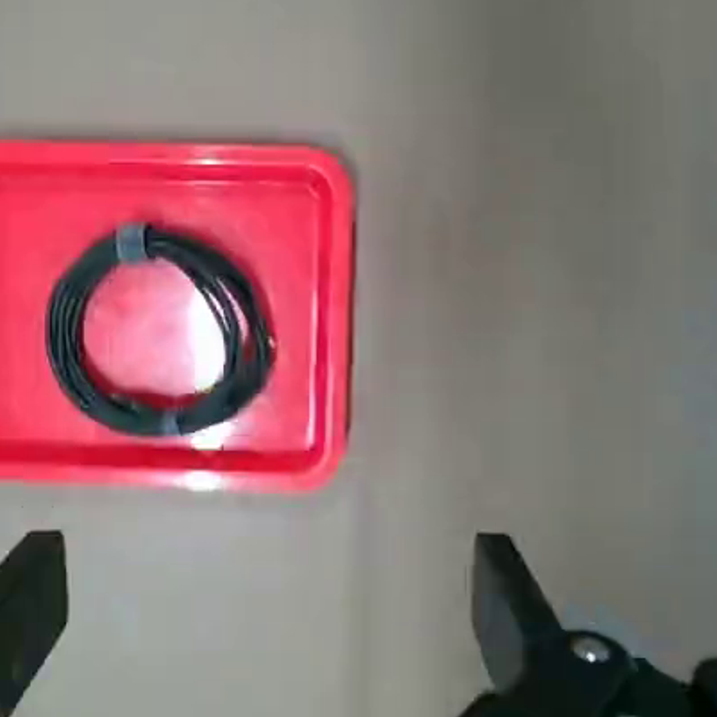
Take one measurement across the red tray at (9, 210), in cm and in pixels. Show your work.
True size ≈ 26.5 cm
Opposite edges: (128, 483), (136, 144)
Size in pixels = √((136 − 128)² + (483 − 144)²) = 339 px
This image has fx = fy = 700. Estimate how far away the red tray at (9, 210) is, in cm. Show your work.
Depth = focal length × true size / size in pixels = 700 × 26.5 / 339 = 54.7 cm
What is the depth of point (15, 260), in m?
0.562
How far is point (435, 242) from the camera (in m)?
0.551
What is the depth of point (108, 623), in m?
0.594
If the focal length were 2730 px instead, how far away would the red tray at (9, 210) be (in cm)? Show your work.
Depth = focal length × true size / size in pixels = 2730 × 26.5 / 339 = 213.4 cm
